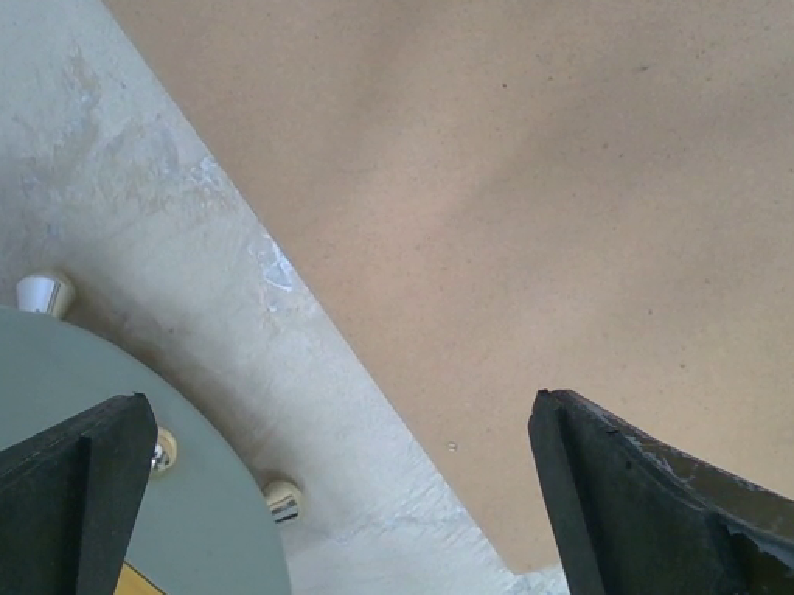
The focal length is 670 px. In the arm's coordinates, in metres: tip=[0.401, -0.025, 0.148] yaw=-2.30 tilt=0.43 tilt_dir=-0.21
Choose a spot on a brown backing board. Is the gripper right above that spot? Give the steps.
Brown backing board: at (619, 146)
Going straight down, the gripper lands at: (433, 215)
Gap right in the image ≈ 0.065 m
Gap up in the image ≈ 0.031 m
Image right, in the arm's axes = (cos(yaw), sin(yaw)) = (cos(-2.30), sin(-2.30)) = (-0.666, -0.746)
Image up, in the arm's axes = (-sin(yaw), cos(yaw)) = (0.746, -0.666)
Move = gap right * image right + gap up * image up = 0.065 * (-0.666, -0.746) + 0.031 * (0.746, -0.666) = (-0.020, -0.069) m
Goal = tip + move = (0.401, -0.025) + (-0.020, -0.069) = (0.381, -0.094) m
Length of the move = sqrt((-0.020)^2 + (-0.069)^2) = 0.072 m
Lined up (within 0.02 m)? 0.072 >= 0.02, so no
